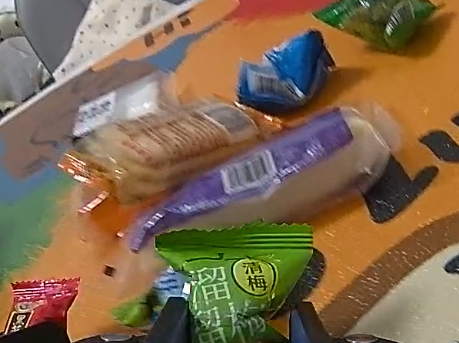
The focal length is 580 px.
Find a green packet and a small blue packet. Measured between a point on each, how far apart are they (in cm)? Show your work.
Green packet: at (242, 273), depth ≈ 14.3 cm
Small blue packet: at (289, 76), depth ≈ 29.2 cm
Gap in the image plane ≈ 7.9 cm
Depth gap = 29.2 - 14.3 = 14.9 cm
Straight-line distance = √(gap in the image plane² + depth gap²) = √(7.9² + 14.9²) = 16.9 cm
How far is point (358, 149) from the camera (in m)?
0.222
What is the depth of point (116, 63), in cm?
53.4
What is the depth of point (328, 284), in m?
0.209
